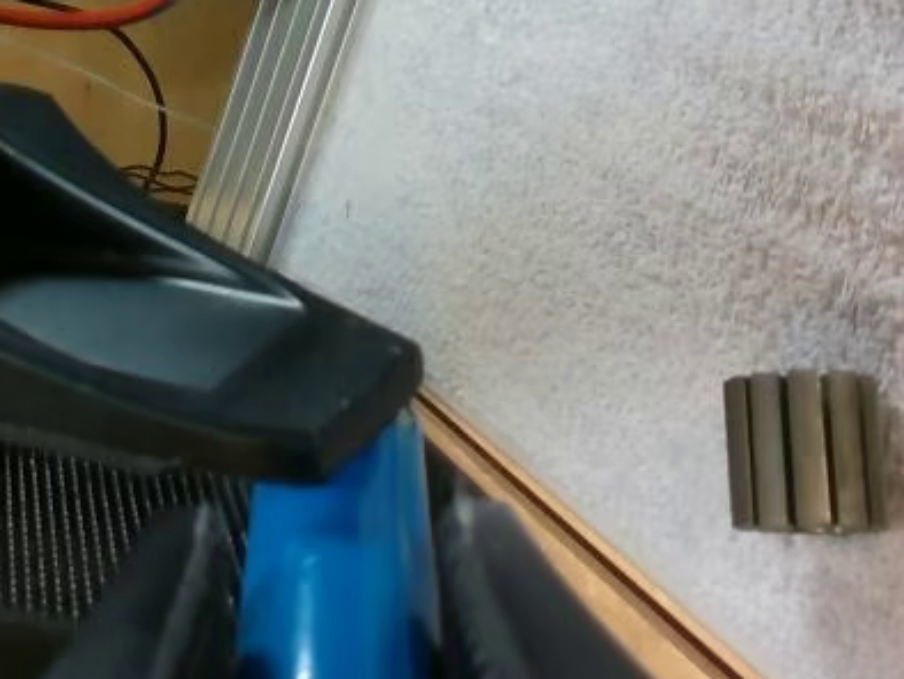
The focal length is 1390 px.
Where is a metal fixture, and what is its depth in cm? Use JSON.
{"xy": [806, 446], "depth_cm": 37.0}
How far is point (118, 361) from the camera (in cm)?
14.6
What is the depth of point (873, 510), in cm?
37.4
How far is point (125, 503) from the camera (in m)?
0.171
